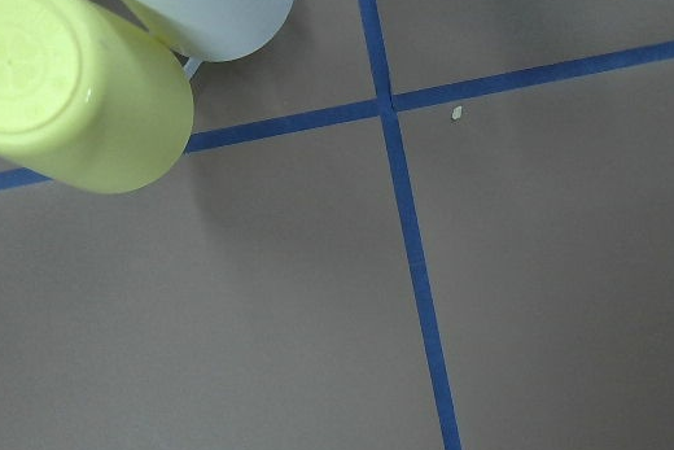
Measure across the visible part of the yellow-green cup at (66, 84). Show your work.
Real span ≈ 6.0 cm
Endpoints: (31, 168), (99, 6)
Span in pixels = √((99 − 31)² + (168 − 6)²) = 176 px
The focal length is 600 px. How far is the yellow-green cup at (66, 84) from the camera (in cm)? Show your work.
Distance from the camera = focal length × real span ÷ span in pixels = 600 × 6.0 ÷ 176 = 20.5 cm
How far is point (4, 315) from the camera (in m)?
0.350
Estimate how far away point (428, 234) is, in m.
0.354
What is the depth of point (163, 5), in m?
0.209
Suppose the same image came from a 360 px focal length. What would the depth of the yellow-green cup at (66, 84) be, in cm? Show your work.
Distance from the camera = focal length × real span ÷ span in pixels = 360 × 6.0 ÷ 176 = 12.3 cm
